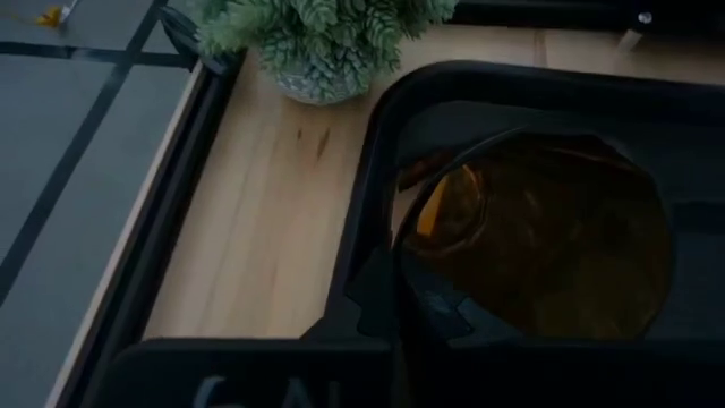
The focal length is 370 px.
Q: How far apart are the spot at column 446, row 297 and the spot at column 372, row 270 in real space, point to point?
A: approx. 2.1 cm
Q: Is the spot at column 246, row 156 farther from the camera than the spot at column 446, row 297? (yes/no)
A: yes
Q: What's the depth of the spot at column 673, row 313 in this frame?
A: approx. 19.1 cm
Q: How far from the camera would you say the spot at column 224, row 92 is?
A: approx. 28.0 cm
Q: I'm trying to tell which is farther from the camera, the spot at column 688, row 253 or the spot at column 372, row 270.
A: the spot at column 688, row 253
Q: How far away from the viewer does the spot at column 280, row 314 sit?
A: approx. 21.3 cm
